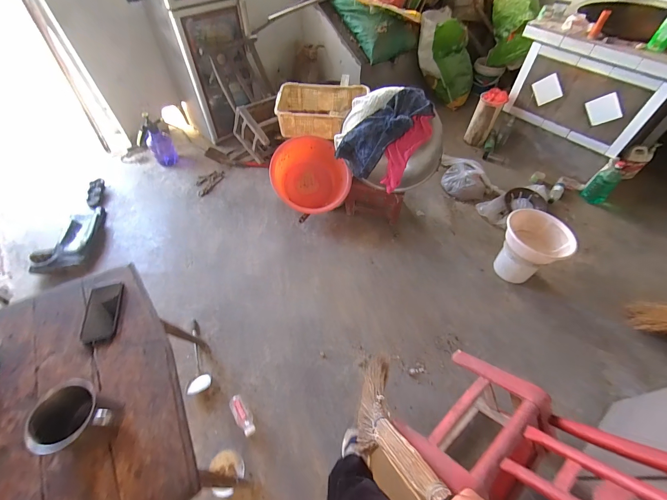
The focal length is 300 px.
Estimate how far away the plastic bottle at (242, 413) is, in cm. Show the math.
Opposite edges: (233, 396), (252, 434)
Actual size ≈ 17.2 cm
Size in pixels = √((252 - 233)² + (434 - 396)²) = 42 px
Depth = focal length × actual size / size in pixels = 300 × 17.2 / 42 = 122.9 cm
